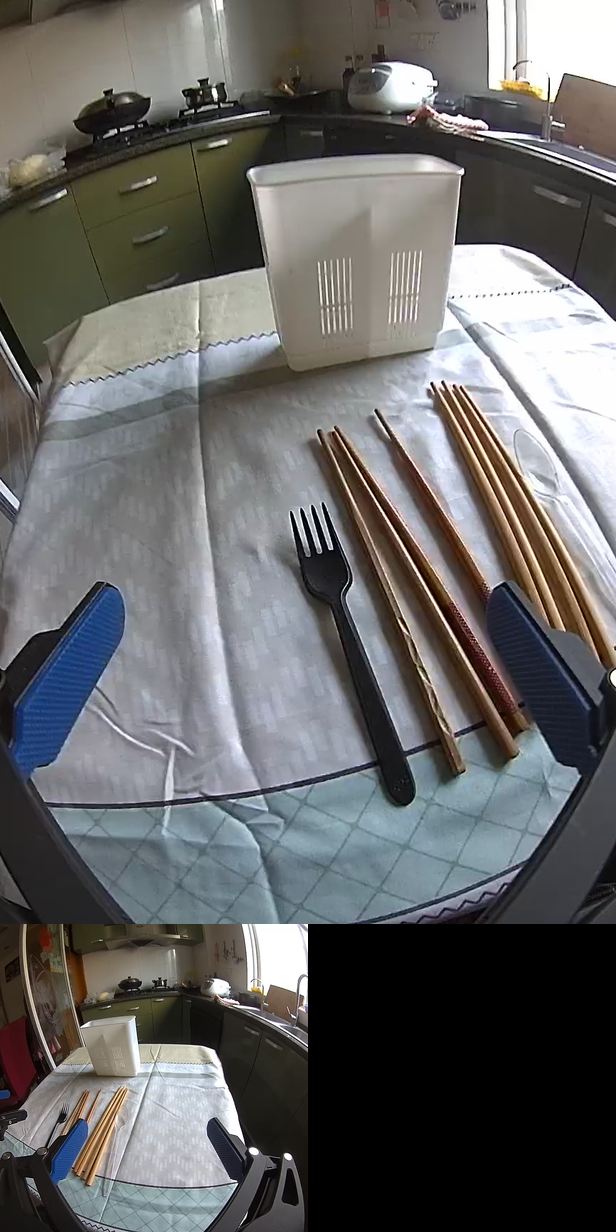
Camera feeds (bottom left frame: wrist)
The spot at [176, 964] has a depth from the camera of 1765 mm.
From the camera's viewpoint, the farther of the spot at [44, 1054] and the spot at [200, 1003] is the spot at [200, 1003].
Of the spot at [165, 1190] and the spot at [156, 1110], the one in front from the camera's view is the spot at [165, 1190].
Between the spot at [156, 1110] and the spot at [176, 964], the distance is 2393 mm.
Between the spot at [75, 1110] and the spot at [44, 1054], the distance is 766 mm.
